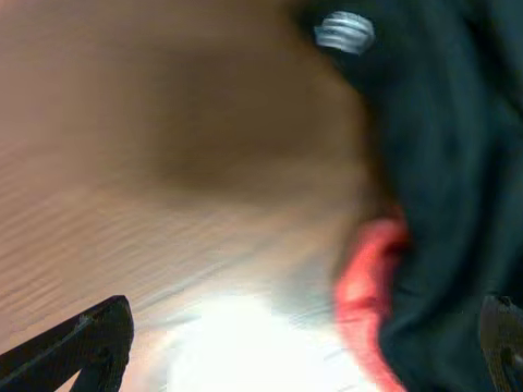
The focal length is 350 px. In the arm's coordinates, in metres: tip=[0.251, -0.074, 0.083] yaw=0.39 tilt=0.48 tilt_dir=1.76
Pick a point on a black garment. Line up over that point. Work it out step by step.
Black garment: at (502, 163)
Going straight down, the gripper lands at: (284, 267)
Gap right in the picture ≈ 0.115 m
Gap up in the picture ≈ 0.056 m
Picture right, in the arm's axes = (cos(yaw), sin(yaw)) = (cos(0.39), sin(0.39)) = (0.925, 0.380)
Picture up, in the arm's axes = (-sin(yaw), cos(yaw)) = (-0.380, 0.925)
Move = gap right × picture right + gap up × picture up = 0.115 × (0.925, 0.380) + 0.056 × (-0.380, 0.925) = (0.085, 0.096) m
Target = tip + move = (0.251, -0.074) + (0.085, 0.096) = (0.336, 0.022) m
Length of the move = √(0.085² + 0.096²) = 0.128 m
Lined up before moving (within 0.02 m)? 0.128 ≥ 0.02, so no
